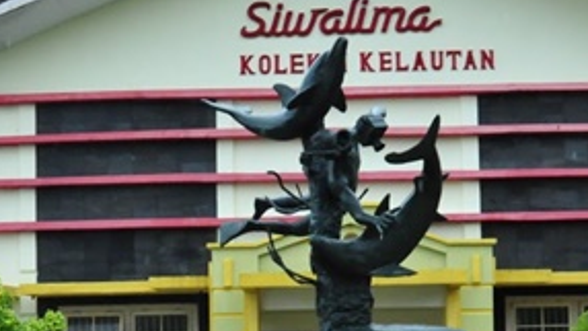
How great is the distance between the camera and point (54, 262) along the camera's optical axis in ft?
77.7

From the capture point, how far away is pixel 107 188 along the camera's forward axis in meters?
23.9

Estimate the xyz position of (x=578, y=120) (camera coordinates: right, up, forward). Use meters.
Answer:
(5.13, 0.82, 23.67)

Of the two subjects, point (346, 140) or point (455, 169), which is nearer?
point (346, 140)

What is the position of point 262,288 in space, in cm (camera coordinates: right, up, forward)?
(-52, -201, 2148)

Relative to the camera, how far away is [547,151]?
929 inches

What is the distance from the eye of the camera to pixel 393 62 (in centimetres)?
2368

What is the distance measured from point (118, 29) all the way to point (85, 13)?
0.66m

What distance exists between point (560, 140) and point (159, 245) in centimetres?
743

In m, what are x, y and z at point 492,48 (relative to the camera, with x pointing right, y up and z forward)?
(3.57, 2.10, 23.76)

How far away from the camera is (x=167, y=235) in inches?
928

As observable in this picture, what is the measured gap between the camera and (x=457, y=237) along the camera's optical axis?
76.1 ft

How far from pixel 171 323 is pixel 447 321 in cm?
516

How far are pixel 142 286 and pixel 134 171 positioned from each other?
2.24 metres

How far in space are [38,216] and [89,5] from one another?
153 inches

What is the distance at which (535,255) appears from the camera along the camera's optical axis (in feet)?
76.2

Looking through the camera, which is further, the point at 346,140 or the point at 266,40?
the point at 266,40

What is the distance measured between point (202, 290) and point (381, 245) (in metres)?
10.8

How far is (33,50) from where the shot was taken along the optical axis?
79.2ft

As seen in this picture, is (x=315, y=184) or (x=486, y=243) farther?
(x=486, y=243)

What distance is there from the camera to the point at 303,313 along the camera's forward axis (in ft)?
74.1
